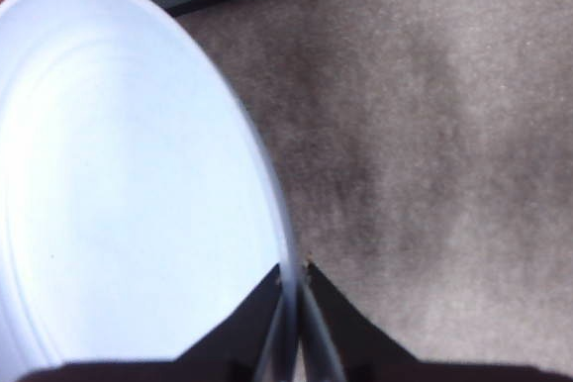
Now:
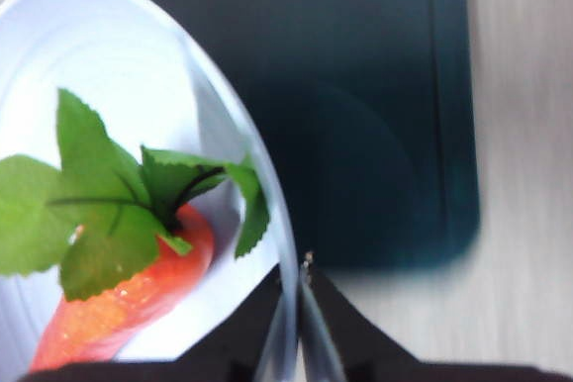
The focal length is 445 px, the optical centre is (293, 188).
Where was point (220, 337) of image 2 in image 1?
on the gripper
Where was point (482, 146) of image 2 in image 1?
out of view
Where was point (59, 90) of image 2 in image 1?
out of view
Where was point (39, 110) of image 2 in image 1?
out of view
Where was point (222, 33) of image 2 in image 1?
out of view
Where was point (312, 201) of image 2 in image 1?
out of view
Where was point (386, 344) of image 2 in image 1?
on the gripper
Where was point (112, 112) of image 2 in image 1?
out of view
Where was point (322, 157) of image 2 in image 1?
out of view
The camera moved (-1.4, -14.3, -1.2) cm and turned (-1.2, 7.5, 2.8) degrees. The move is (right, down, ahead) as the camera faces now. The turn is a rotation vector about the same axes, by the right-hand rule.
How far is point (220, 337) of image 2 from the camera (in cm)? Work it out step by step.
Match in image 1: it moves with the camera, so can't triangulate
Depth ≈ 8.7 cm
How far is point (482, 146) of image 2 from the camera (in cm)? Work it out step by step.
Match in image 1: out of view, so can't triangulate
Depth ≈ 17.7 cm
